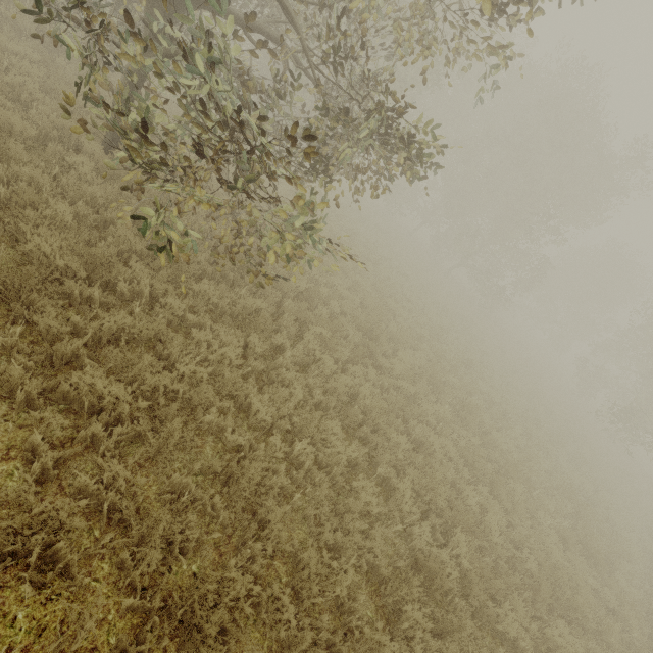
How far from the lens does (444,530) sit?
6.28 m

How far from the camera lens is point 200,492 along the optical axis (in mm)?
3758

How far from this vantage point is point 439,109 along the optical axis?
1029 inches

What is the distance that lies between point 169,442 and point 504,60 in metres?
6.97

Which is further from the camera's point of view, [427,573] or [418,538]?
[418,538]

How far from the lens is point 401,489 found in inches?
224

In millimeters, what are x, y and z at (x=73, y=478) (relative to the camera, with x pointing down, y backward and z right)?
(1591, -3428, -2651)

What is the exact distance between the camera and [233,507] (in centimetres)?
423

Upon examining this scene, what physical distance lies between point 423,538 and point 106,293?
648 cm

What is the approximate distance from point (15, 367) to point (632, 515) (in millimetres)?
19515

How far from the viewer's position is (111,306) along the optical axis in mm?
5176

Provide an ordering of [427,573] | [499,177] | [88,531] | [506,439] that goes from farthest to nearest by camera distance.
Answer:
[499,177] > [506,439] > [427,573] > [88,531]

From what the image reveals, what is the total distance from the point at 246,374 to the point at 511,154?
25.0 meters

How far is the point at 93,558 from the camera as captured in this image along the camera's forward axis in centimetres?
310

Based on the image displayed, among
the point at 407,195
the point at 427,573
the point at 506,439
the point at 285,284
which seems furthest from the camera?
the point at 407,195

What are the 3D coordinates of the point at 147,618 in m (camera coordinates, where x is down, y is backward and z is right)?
(2.73, -3.05, -1.67)

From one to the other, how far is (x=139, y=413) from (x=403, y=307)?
12.3 meters

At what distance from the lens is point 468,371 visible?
13.9m

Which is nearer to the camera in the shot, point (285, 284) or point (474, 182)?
point (285, 284)

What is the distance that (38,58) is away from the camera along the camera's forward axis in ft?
28.1

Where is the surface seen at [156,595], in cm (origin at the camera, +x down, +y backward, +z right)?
(250, -304, -158)

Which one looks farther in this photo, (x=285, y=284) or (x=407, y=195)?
(x=407, y=195)

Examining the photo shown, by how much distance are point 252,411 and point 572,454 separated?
17.2 meters
